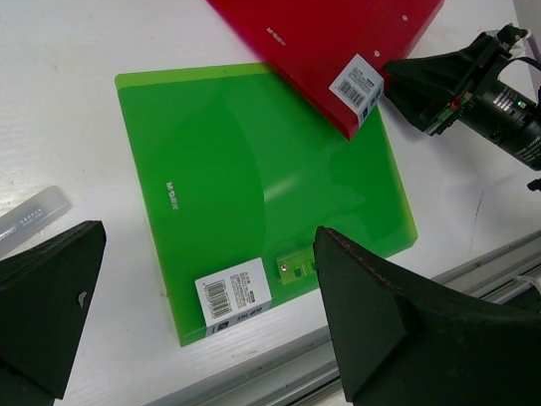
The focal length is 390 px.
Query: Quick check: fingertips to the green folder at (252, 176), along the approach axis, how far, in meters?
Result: 0.176 meters more.
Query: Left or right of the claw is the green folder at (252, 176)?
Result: Going by the photo, right.
